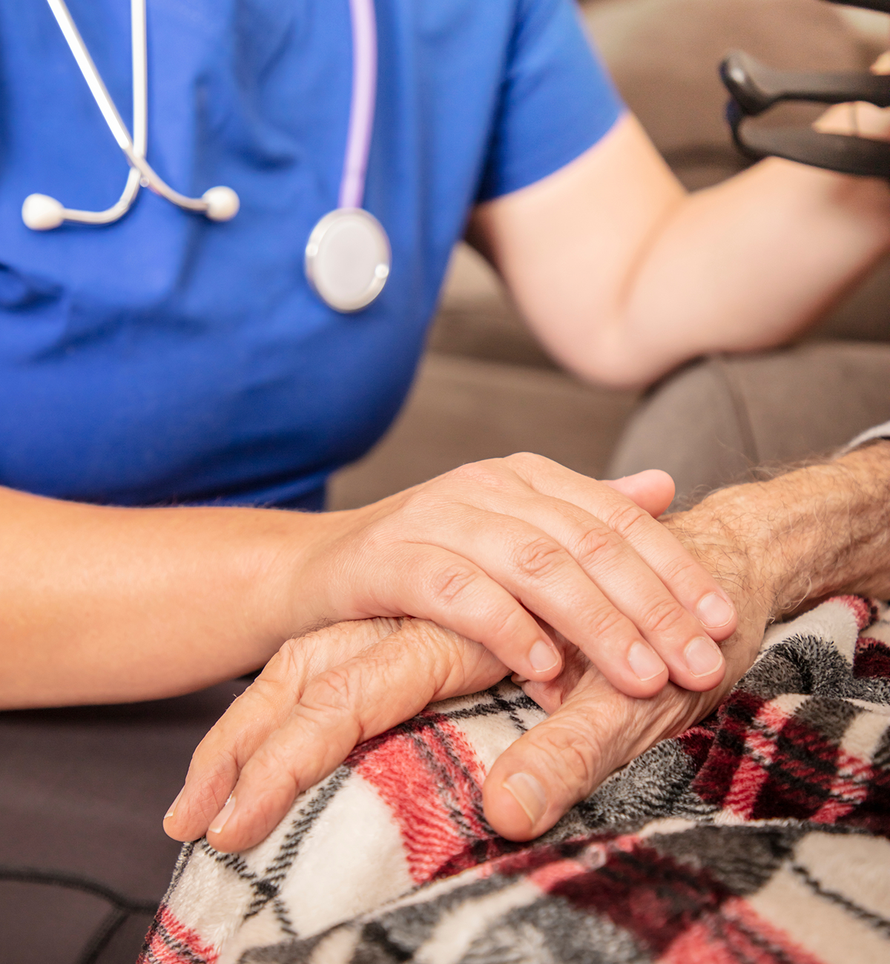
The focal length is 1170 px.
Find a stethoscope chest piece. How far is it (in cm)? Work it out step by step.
Position in the image: (348, 259)
Opposite edges: (344, 312), (350, 208)
Size in the image = sqrt((350 - 344)**2 + (312 - 208)**2) = 104 px
True size ~ 4.5 cm
Distance from the camera = focal length * true size / size in the image = 1170 * 4.5 / 104 = 50.6 cm
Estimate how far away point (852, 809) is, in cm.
31.2
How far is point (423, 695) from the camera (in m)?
0.338
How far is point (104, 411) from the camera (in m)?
0.459
